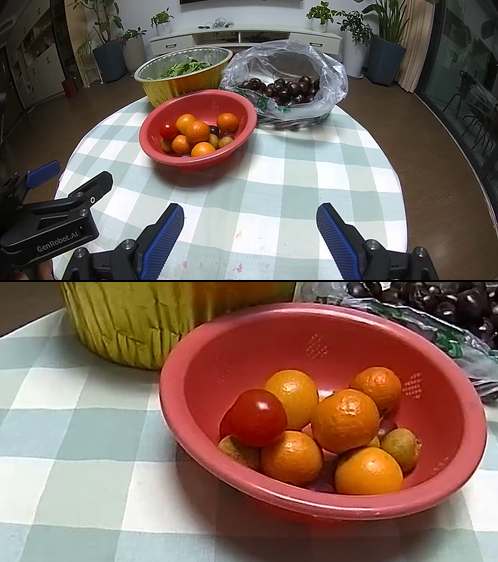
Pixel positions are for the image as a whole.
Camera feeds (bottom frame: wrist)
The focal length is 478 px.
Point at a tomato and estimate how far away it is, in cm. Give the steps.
Position in the image: (253, 418)
Opposite edges: (232, 404), (278, 438)
Apparent size = √((278 − 232)² + (438 − 404)²) = 57 px
True size ≈ 3.1 cm
Distance from the camera = focal length × true size ÷ apparent size = 478 × 3.1 ÷ 57 = 26.0 cm
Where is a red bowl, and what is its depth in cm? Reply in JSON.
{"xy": [448, 386], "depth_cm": 27.1}
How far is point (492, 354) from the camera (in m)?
0.285
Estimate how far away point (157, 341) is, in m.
0.354
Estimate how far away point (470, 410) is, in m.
0.248
